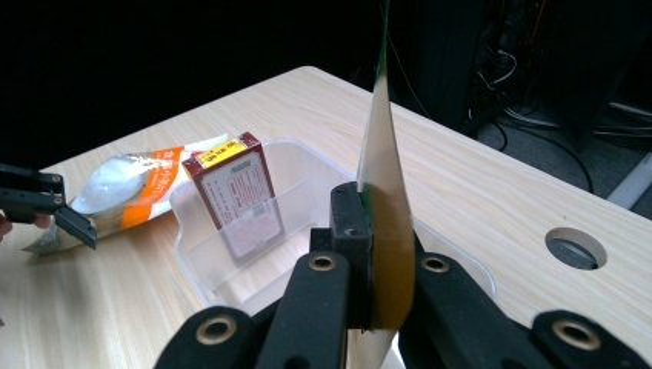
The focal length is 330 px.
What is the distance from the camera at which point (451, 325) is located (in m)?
0.054

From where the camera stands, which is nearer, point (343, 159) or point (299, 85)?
point (343, 159)

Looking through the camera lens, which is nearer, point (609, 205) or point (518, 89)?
point (609, 205)

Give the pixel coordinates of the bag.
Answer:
[380,200]

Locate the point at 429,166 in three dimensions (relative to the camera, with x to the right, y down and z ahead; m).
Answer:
(0.130, -0.023, 0.413)

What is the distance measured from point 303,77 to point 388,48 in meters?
0.918

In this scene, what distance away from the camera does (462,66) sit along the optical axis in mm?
1247

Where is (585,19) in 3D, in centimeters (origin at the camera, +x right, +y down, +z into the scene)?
(92.4, -59.1, 117.5)

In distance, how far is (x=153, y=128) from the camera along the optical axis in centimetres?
55.3

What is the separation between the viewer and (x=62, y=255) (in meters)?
0.367

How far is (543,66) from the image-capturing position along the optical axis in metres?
1.452

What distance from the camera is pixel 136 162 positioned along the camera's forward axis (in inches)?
17.27

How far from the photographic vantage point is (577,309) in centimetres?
27.0

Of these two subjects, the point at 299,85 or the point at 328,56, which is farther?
the point at 328,56

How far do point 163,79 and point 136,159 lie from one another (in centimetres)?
57.1

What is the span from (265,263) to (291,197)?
72 millimetres

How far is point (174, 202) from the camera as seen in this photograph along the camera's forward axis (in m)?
0.287

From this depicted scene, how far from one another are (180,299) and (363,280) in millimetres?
287
